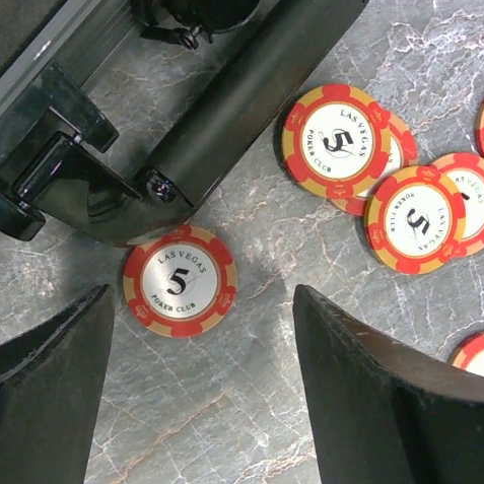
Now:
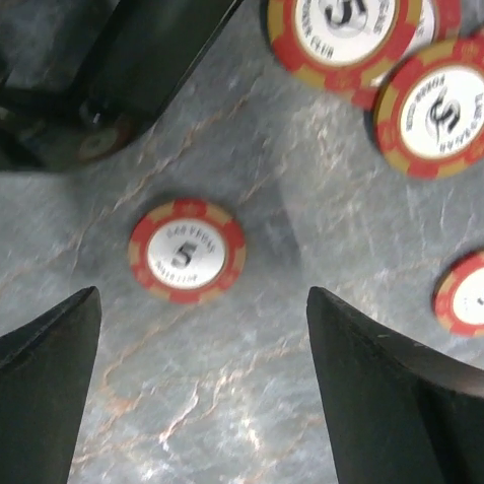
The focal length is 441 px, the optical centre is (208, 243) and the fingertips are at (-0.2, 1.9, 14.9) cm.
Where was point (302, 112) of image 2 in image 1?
[307, 217]
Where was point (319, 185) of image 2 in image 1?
[323, 280]
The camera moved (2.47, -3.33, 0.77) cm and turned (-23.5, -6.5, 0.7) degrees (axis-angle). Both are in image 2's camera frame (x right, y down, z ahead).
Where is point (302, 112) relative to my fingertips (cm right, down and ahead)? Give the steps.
Same point in image 1: (307, 217)
Lens distortion: small
With the camera's turn undone = (307, 217) rotated by (23.5, 6.5, -0.7) degrees = (376, 13)
Disparity in y = 13 - 112 = -99 px
Pixels from centre = 13 - 243 = -230 px
Depth = (focal length * move down - pixels from centre * move ahead) / disparity = (441 * (-3.33) - (-230) * 0.77) / (-99) = (-1468.53 - (-177.1)) / (-99) = -1291.43 / (-99) = 13.0 cm
Right of the camera = (x - centre x) * depth / focal length = (302 - 208) * 13.0 / 441 = 2.8 cm
Down from the camera = (y - centre y) * depth / focal length = (112 - 243) * 13.0 / 441 = -3.9 cm
Offset = (right, down, depth) - fingertips = (2.8, -3.9, 13.0) - (-0.2, 1.9, 14.9) = (3.0, -5.8, -1.9) cm
Between the fingers? no
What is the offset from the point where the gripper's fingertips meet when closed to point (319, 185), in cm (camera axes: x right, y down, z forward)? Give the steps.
Same point in image 1: (323, 280)
Lens distortion: small
With the camera's turn undone = (323, 280) rotated by (23.5, 6.5, -0.7) degrees = (386, 89)
Disparity in y = 89 - 185 = -96 px
Pixels from centre = 89 - 243 = -154 px
Depth = (focal length * move down - pixels from centre * move ahead) / disparity = (441 * (-3.33) - (-154) * 0.77) / (-96) = (-1468.53 - (-118.58)) / (-96) = -1349.95 / (-96) = 14.1 cm
Right of the camera = (x - centre x) * depth / focal length = (319 - 208) * 14.1 / 441 = 3.5 cm
Down from the camera = (y - centre y) * depth / focal length = (185 - 243) * 14.1 / 441 = -1.9 cm
Offset = (right, down, depth) - fingertips = (3.5, -1.9, 14.1) - (-0.2, 1.9, 14.9) = (3.7, -3.8, -0.8) cm
Between the fingers? no
